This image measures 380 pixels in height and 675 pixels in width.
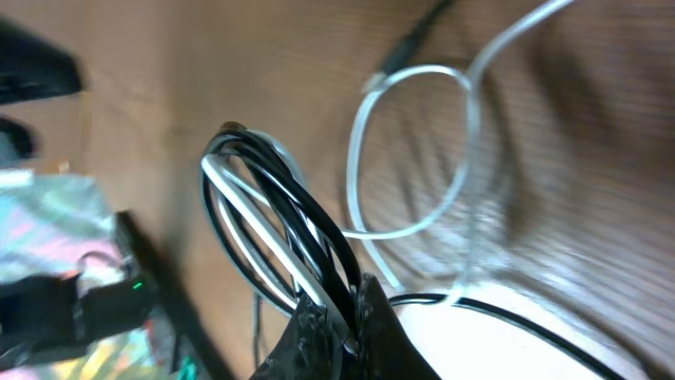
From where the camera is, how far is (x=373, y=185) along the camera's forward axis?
0.197 meters

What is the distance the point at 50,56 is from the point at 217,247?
0.248m

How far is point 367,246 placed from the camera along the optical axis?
202 millimetres

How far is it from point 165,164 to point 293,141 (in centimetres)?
26.7

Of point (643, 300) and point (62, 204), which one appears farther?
point (62, 204)

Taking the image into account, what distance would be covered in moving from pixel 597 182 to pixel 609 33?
0.053 metres

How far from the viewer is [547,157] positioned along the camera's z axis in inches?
5.29

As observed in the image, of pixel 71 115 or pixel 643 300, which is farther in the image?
pixel 71 115

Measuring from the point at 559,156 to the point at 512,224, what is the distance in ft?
0.107

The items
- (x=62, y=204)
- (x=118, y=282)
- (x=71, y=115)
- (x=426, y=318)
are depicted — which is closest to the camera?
(x=426, y=318)

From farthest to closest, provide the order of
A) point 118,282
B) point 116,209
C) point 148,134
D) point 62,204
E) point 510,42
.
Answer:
point 62,204, point 116,209, point 148,134, point 118,282, point 510,42

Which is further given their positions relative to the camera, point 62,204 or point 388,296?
point 62,204

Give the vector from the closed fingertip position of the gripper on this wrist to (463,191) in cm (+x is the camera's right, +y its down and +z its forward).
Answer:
(6.0, -3.3, 6.5)

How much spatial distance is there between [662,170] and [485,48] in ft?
0.260

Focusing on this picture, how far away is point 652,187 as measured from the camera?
11.3cm

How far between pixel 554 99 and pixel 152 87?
1.573 ft

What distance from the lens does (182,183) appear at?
0.400 metres

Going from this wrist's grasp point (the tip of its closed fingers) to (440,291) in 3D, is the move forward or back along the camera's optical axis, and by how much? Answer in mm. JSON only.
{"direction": "forward", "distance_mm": 75}

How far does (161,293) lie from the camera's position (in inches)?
16.56

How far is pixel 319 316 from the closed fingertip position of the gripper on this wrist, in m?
0.021

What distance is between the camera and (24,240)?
83.7 cm

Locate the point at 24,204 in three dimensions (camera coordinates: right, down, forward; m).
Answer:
(-0.738, 0.037, 0.808)

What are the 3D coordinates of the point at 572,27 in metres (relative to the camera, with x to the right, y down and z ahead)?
(0.089, -0.060, 0.127)

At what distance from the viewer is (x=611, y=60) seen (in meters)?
0.119

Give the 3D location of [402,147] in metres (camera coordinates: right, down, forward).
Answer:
(0.036, -0.022, 0.182)

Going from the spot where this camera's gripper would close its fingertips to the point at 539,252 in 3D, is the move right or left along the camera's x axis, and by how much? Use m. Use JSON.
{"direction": "right", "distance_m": 0.083}

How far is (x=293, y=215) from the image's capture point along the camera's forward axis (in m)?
0.093
